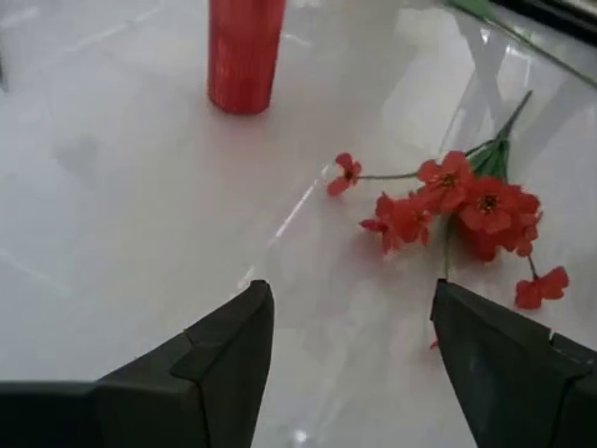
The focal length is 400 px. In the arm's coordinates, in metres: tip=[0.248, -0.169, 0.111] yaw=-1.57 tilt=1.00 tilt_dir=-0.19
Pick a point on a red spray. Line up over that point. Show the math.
Red spray: pixel (465, 210)
Where the gripper would land: (270, 400)
Offset right in the image ≈ 0.102 m
Offset up in the image ≈ 0.103 m
Image right, in the arm's axes = (cos(yaw), sin(yaw)) = (cos(-1.57), sin(-1.57)) = (0.001, -1.000)
Image up, in the arm's axes = (-sin(yaw), cos(yaw)) = (1.000, 0.001)
Move = offset right × image right + offset up × image up = 0.102 × (0.001, -1.000) + 0.103 × (1.000, 0.001) = (0.103, -0.102) m
Goal = tip + move = (0.248, -0.169) + (0.103, -0.102) = (0.351, -0.271) m
Distance to move = √(0.103² + (-0.102)²) = 0.145 m
Already lined up (within 0.02 m)? 0.145 ≥ 0.02, so no
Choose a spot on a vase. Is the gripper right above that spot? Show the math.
Vase: pixel (244, 56)
Where the gripper would land: (270, 400)
Offset right in the image ≈ -0.045 m
Offset up in the image ≈ 0.217 m
Image right, in the arm's axes = (cos(yaw), sin(yaw)) = (cos(-1.57), sin(-1.57)) = (0.001, -1.000)
Image up, in the arm's axes = (-sin(yaw), cos(yaw)) = (1.000, 0.001)
Move = offset right × image right + offset up × image up = -0.045 × (0.001, -1.000) + 0.217 × (1.000, 0.001) = (0.217, 0.045) m
Goal = tip + move = (0.248, -0.169) + (0.217, 0.045) = (0.465, -0.124) m
Distance to move = √(0.217² + 0.045²) = 0.222 m
Lined up (within 0.02 m)? 0.222 ≥ 0.02, so no
